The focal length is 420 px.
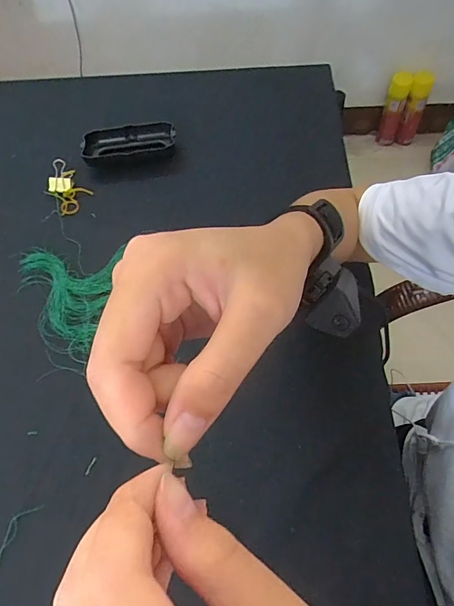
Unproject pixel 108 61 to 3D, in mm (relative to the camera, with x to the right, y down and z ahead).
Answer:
(-335, -681, 1181)

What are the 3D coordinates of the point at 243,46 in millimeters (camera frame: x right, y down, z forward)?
(46, -711, 1163)

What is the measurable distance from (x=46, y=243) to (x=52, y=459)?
0.757ft

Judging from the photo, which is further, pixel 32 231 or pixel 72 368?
pixel 32 231

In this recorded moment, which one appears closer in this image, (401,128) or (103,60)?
(103,60)

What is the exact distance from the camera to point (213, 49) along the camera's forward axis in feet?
3.779

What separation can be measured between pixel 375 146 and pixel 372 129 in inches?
2.49

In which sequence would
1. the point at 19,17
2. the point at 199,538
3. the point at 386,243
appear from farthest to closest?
the point at 19,17 → the point at 386,243 → the point at 199,538

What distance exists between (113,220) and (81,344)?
0.524ft

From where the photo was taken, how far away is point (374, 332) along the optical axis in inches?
21.97

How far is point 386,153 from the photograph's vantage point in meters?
1.378

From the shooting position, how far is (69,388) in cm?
36.5

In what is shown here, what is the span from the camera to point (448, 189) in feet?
0.964

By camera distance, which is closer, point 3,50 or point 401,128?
point 3,50

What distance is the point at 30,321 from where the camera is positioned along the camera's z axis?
0.405 meters

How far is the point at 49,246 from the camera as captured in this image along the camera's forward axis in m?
0.452

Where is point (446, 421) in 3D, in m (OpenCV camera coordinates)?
(0.185, 0.100, 0.353)

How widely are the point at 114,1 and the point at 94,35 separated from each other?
0.122 meters

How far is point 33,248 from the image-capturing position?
45.0 cm

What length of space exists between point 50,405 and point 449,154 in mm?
1373

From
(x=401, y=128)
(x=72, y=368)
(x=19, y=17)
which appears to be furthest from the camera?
(x=401, y=128)

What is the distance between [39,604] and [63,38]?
4.242ft

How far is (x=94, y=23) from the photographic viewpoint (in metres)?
1.094
